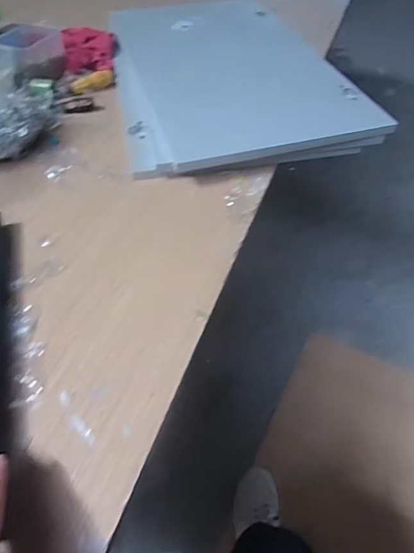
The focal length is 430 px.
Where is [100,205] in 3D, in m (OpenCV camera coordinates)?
(-0.162, -0.110, 0.646)

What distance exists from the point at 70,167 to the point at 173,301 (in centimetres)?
33.3

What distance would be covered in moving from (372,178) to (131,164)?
1.690m

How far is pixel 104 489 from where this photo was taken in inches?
15.96

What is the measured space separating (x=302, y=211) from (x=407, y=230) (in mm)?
489

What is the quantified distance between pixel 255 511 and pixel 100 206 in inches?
30.92

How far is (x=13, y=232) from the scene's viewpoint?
60.1 cm

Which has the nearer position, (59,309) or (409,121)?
(59,309)

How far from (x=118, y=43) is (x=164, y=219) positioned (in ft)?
1.926

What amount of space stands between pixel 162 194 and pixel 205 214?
82 millimetres

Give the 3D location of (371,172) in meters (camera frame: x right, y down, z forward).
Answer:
(0.817, -0.518, 2.072)

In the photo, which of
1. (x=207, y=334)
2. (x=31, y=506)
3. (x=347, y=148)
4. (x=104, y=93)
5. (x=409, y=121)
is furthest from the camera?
(x=409, y=121)

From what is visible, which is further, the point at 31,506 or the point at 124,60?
the point at 124,60

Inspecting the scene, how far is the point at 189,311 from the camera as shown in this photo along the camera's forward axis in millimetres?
523

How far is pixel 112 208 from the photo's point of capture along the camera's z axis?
2.097 feet

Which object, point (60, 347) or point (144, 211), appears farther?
point (144, 211)

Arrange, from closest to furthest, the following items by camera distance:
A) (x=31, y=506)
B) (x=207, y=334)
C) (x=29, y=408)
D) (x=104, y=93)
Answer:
(x=31, y=506) → (x=29, y=408) → (x=104, y=93) → (x=207, y=334)

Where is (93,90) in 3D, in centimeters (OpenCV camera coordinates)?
(-23.9, -39.5, 87.8)

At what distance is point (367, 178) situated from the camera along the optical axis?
81.38 inches

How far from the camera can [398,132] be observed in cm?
214.5

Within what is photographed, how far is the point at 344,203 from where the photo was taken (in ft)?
6.676

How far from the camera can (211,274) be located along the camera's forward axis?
0.559 m

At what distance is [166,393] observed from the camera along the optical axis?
46.3cm
